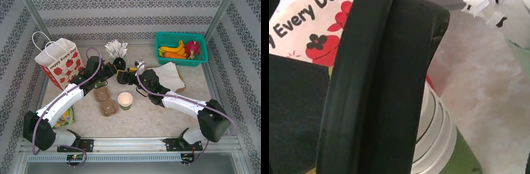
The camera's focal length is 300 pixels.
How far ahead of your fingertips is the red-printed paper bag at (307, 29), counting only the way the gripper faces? 30.9 cm
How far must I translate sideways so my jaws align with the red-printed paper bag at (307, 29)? Left by 12.2 cm
